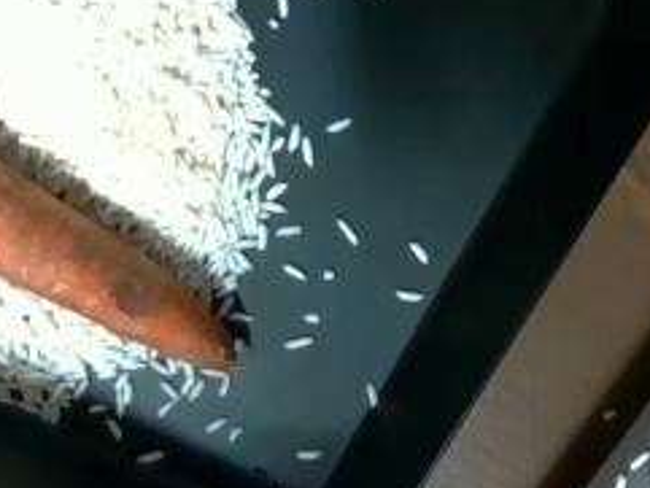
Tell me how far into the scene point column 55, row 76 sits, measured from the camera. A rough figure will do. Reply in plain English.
Point column 55, row 76 lies at roughly 208 mm from the camera.
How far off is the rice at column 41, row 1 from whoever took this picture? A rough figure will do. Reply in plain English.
Measured from the camera, the rice at column 41, row 1 is 204 mm away.
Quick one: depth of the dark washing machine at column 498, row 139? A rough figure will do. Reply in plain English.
No dark washing machine in view, so I can't say.
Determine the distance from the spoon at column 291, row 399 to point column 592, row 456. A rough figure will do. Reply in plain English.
I can't see the spoon here.
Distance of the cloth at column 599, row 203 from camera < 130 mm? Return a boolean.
This photo doesn't show any cloth.
